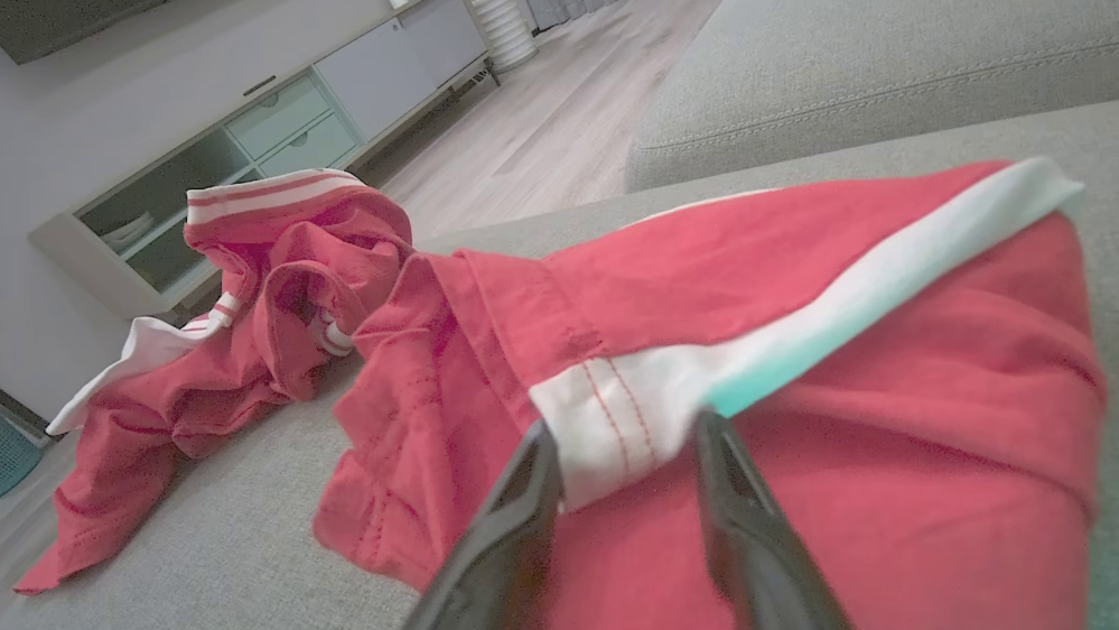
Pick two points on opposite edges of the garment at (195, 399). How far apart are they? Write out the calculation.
Real span ≈ 24.0 cm
Opposite edges: (99, 562), (331, 170)
Span in the image = sqrt((331 - 99)^2 + (562 - 170)^2) = 456 px
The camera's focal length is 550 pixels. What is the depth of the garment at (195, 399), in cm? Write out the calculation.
Depth = focal length * real span / span in the image = 550 * 24.0 / 456 = 28.9 cm
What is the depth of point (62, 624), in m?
0.259
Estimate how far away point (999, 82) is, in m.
0.355
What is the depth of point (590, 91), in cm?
206.8
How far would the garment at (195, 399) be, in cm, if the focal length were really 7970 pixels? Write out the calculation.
Depth = focal length * real span / span in the image = 7970 * 24.0 / 456 = 419.5 cm
